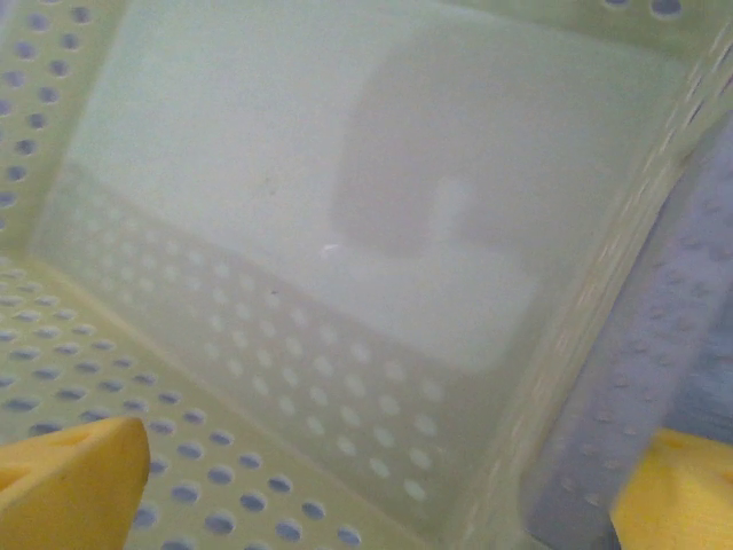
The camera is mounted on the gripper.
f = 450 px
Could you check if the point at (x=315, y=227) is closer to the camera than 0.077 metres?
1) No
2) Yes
1
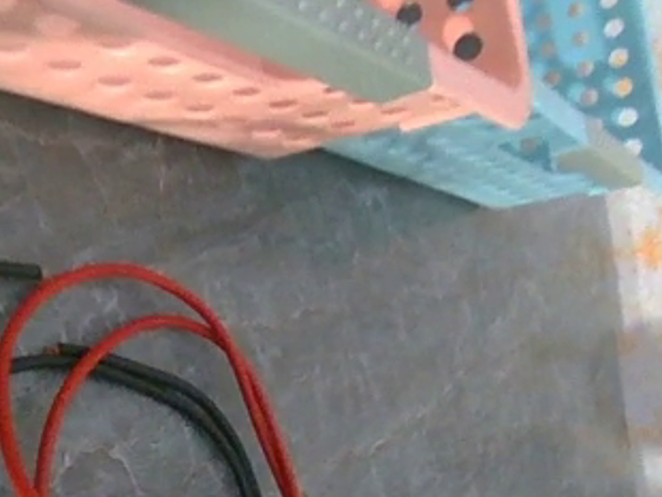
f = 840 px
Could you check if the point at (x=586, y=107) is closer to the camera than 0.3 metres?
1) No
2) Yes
1
